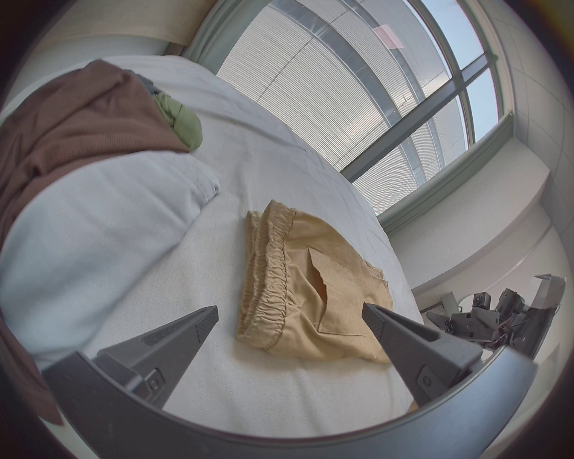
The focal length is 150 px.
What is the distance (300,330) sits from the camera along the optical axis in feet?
0.439

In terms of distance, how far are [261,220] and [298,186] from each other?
0.829 ft

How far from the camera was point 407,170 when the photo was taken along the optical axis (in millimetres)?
1274

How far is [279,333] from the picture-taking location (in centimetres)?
12.2

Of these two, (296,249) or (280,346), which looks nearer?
(280,346)

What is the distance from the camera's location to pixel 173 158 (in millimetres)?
139

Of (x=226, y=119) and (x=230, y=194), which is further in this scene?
(x=226, y=119)

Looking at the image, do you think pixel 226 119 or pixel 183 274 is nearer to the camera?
pixel 183 274

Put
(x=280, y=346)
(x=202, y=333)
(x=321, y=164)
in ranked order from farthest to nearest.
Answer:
(x=321, y=164), (x=280, y=346), (x=202, y=333)

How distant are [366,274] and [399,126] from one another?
4.772 ft

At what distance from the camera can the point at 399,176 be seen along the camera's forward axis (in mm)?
1332

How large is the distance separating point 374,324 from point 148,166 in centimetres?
21.6

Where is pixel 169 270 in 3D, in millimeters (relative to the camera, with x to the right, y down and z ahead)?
(-105, 37, 117)

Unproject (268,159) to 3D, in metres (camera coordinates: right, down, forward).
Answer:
(-0.045, -0.182, 0.375)

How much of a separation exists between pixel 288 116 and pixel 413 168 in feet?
4.361

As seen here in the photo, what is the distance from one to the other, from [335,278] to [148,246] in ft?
0.760

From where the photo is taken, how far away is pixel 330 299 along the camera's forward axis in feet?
0.547

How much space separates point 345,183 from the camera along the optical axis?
1.048 metres

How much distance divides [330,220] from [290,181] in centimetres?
15.2

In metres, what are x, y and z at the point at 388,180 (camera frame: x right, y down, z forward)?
(1.050, -0.513, 1.376)

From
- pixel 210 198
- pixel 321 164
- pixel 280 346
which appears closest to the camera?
pixel 280 346

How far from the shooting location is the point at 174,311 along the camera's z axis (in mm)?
103

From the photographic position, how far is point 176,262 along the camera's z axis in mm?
125
